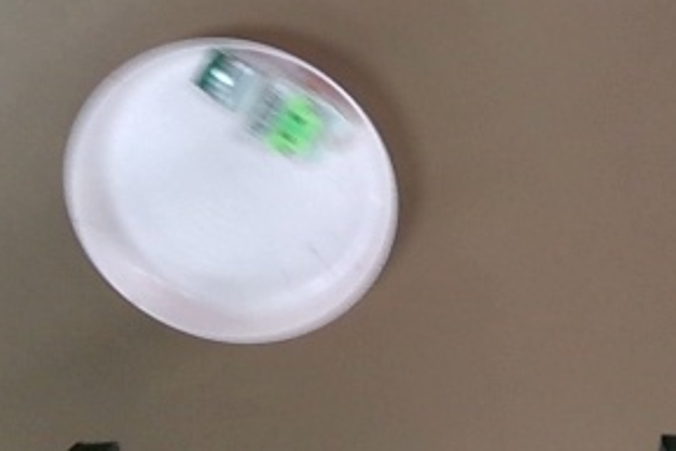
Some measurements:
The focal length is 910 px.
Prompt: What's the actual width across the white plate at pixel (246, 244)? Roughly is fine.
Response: The white plate at pixel (246, 244): about 191 mm.

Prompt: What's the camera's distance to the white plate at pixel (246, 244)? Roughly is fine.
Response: 542 mm.

